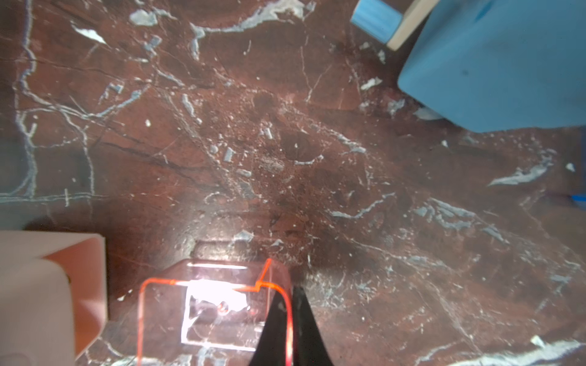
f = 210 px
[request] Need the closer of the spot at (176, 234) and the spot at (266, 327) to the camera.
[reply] spot at (266, 327)
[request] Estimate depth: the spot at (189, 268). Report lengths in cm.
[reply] 11.7
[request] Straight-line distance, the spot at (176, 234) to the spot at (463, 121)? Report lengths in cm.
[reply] 15.9
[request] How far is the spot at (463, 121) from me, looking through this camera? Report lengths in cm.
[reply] 10.2
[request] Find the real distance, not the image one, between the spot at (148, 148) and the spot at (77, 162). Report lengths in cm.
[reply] 3.8
